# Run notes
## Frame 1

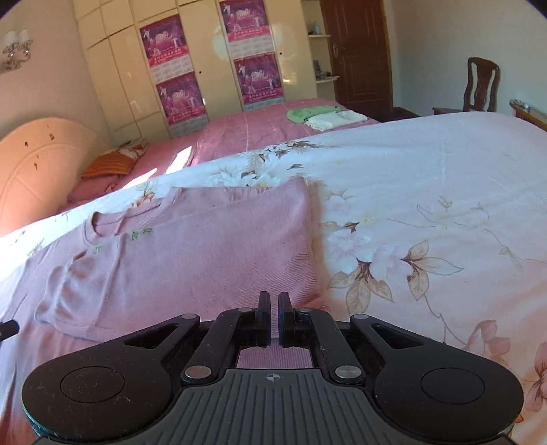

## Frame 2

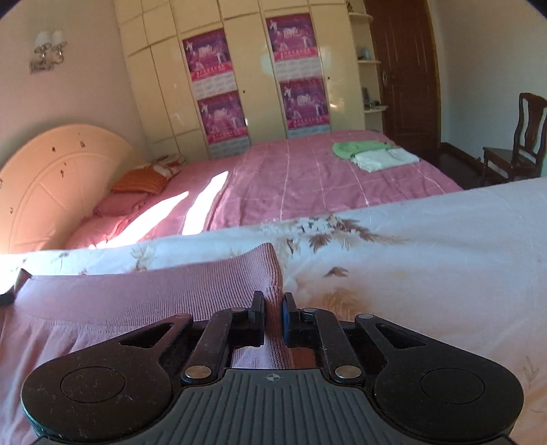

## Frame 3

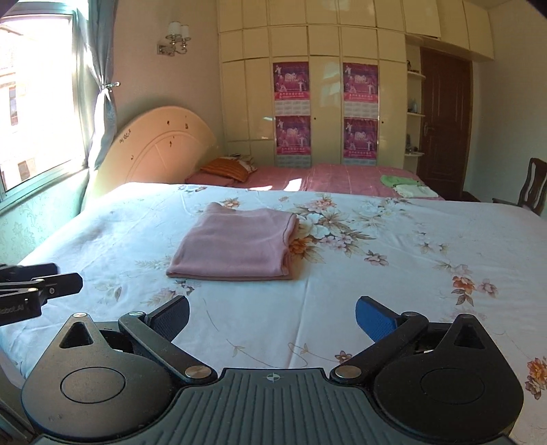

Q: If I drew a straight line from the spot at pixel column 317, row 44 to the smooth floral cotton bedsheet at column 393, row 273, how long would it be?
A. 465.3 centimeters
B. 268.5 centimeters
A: B
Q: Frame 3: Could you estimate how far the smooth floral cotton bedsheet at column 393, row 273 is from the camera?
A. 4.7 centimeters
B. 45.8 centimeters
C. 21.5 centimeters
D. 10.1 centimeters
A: B
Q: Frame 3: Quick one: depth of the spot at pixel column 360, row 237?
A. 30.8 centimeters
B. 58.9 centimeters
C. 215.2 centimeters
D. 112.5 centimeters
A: B
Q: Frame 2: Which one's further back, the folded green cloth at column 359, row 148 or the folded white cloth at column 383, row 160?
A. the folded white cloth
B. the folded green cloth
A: B
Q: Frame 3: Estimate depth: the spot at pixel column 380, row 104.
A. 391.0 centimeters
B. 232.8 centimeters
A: B
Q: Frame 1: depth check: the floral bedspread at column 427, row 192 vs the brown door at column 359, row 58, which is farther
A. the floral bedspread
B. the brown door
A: B
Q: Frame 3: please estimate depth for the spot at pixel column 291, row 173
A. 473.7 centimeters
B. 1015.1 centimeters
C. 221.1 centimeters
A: C
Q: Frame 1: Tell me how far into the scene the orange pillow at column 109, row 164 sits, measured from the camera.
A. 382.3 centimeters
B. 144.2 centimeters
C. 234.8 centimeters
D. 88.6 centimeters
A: B
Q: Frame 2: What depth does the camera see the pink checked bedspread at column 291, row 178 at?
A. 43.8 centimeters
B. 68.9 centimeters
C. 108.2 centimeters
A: C
